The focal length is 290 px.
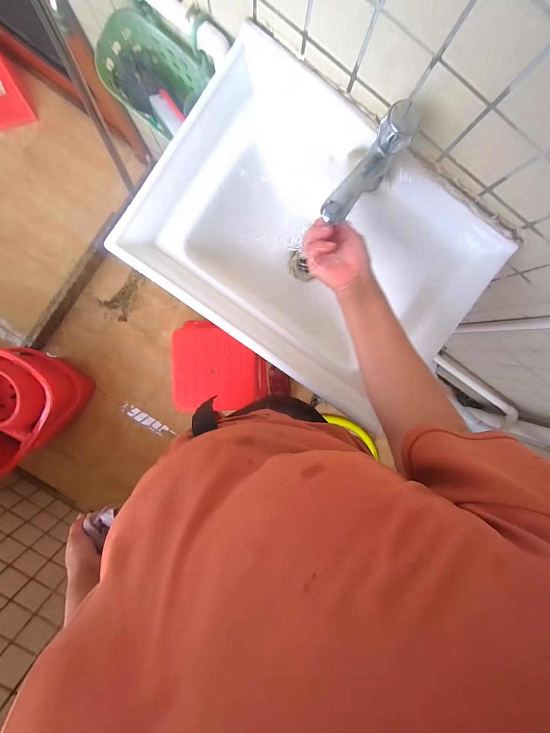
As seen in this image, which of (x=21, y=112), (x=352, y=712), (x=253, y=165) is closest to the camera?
(x=352, y=712)

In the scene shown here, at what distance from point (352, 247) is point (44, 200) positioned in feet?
4.165

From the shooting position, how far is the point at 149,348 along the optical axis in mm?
1209

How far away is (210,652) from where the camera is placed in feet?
0.394

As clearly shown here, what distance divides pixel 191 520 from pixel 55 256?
4.553ft

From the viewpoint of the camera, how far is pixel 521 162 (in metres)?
0.344

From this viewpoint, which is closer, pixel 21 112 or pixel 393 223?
pixel 393 223

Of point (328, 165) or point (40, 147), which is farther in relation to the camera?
point (40, 147)

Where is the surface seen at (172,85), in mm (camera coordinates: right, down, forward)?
(-208, -567, 579)

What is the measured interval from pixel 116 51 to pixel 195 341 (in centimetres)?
61.1

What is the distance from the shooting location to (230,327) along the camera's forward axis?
453mm

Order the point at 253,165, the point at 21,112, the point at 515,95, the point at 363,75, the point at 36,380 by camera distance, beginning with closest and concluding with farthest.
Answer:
the point at 515,95 → the point at 363,75 → the point at 253,165 → the point at 36,380 → the point at 21,112

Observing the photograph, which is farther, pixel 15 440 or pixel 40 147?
pixel 40 147

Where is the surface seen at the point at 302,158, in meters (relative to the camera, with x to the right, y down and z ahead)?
(0.044, -0.331, 0.456)

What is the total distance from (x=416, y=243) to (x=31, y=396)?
1108 millimetres

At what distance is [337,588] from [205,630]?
6.2cm

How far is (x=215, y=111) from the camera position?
40.7 centimetres

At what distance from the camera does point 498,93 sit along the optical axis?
0.299 metres

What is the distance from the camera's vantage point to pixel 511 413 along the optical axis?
3.209ft

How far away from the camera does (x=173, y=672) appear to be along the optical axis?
0.121 m

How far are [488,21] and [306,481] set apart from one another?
430 mm

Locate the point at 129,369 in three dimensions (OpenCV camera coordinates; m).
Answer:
(-0.615, 0.013, 1.207)

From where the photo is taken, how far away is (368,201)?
472mm
